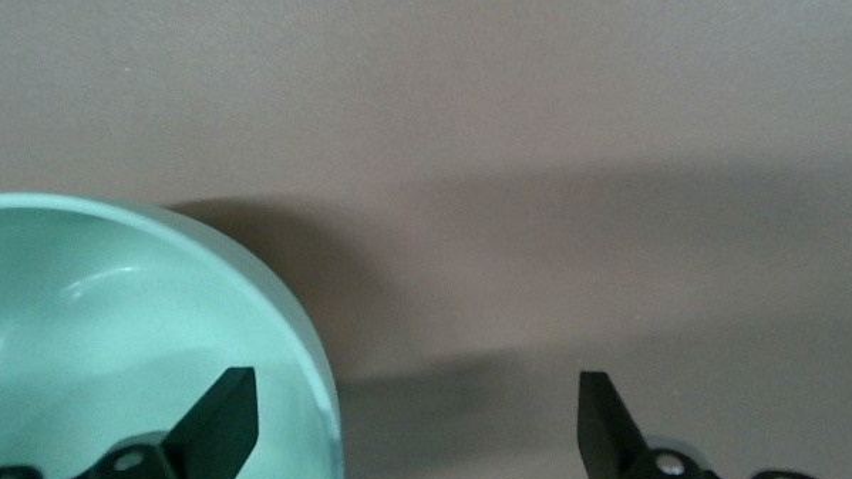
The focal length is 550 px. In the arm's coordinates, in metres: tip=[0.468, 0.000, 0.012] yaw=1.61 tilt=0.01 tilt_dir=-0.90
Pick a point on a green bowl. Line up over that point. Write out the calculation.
Green bowl: at (131, 302)
Going straight down, the gripper lands at: (426, 356)
Offset right in the image ~ -0.094 m
Offset up in the image ~ 0.022 m
Image right, in the arm's axes = (cos(yaw), sin(yaw)) = (cos(1.61), sin(1.61)) = (-0.039, 0.999)
Image up, in the arm's axes = (-sin(yaw), cos(yaw)) = (-0.999, -0.039)
Move = offset right * image right + offset up * image up = -0.094 * (-0.039, 0.999) + 0.022 * (-0.999, -0.039) = (-0.018, -0.095) m
Goal = tip + move = (0.468, 0.000) + (-0.018, -0.095) = (0.450, -0.095) m
Distance to move = sqrt((-0.018)**2 + (-0.095)**2) = 0.097 m
Already lined up (within 0.02 m)? 0.097 >= 0.02, so no
